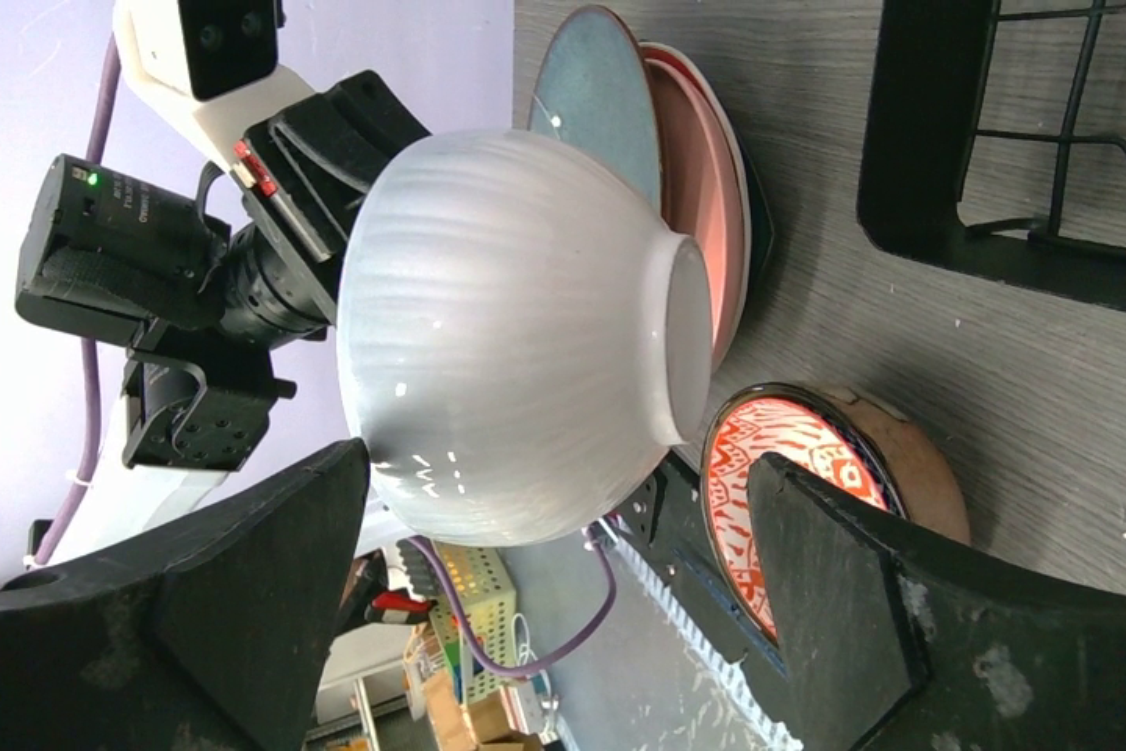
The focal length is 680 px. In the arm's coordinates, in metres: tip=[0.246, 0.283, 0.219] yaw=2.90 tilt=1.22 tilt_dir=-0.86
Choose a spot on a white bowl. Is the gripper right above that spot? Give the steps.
White bowl: pixel (524, 305)
Spot straight below the gripper: (1103, 356)
Error right in the image ~ -0.005 m
Error up in the image ~ 0.032 m
Image right, in the arm's axes = (cos(yaw), sin(yaw)) = (cos(2.90), sin(2.90)) = (-0.971, 0.239)
Image up, in the arm's axes = (-sin(yaw), cos(yaw)) = (-0.239, -0.971)
Move = error right * image right + error up * image up = -0.005 * (-0.971, 0.239) + 0.032 * (-0.239, -0.971) = (-0.003, -0.032) m
Target = tip + move = (0.246, 0.283) + (-0.003, -0.032) = (0.243, 0.251) m
Length of the move = sqrt((-0.003)**2 + (-0.032)**2) = 0.032 m
Lined up (within 0.02 m)? 0.032 >= 0.02, so no
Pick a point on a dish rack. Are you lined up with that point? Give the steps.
Dish rack: pixel (939, 32)
Spot straight below the gripper: (1103, 356)
Error right in the image ~ -0.042 m
Error up in the image ~ 0.103 m
Image right, in the arm's axes = (cos(yaw), sin(yaw)) = (cos(2.90), sin(2.90)) = (-0.971, 0.239)
Image up, in the arm's axes = (-sin(yaw), cos(yaw)) = (-0.239, -0.971)
Move = error right * image right + error up * image up = -0.042 * (-0.971, 0.239) + 0.103 * (-0.239, -0.971) = (0.016, -0.110) m
Target = tip + move = (0.246, 0.283) + (0.016, -0.110) = (0.262, 0.173) m
Length of the move = sqrt(0.016**2 + (-0.110)**2) = 0.111 m
Lined up (within 0.02 m)? 0.111 >= 0.02, so no
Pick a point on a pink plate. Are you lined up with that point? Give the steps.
Pink plate: pixel (699, 204)
Spot straight below the gripper: (1103, 356)
Error right in the image ~ -0.165 m
Error up in the image ~ 0.043 m
Image right, in the arm's axes = (cos(yaw), sin(yaw)) = (cos(2.90), sin(2.90)) = (-0.971, 0.239)
Image up, in the arm's axes = (-sin(yaw), cos(yaw)) = (-0.239, -0.971)
Move = error right * image right + error up * image up = -0.165 * (-0.971, 0.239) + 0.043 * (-0.239, -0.971) = (0.150, -0.081) m
Target = tip + move = (0.246, 0.283) + (0.150, -0.081) = (0.396, 0.202) m
Length of the move = sqrt(0.150**2 + (-0.081)**2) = 0.170 m
Lined up (within 0.02 m)? 0.170 >= 0.02, so no
